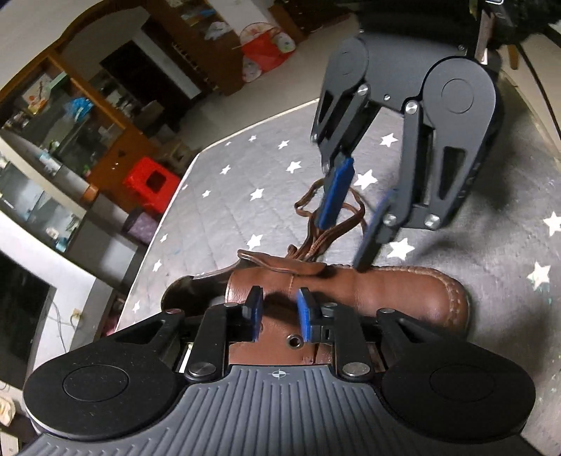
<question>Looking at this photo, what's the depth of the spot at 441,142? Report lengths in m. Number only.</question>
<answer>0.08</answer>
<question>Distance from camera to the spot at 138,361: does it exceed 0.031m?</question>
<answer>yep</answer>
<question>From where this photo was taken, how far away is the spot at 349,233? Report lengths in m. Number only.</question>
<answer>0.25</answer>
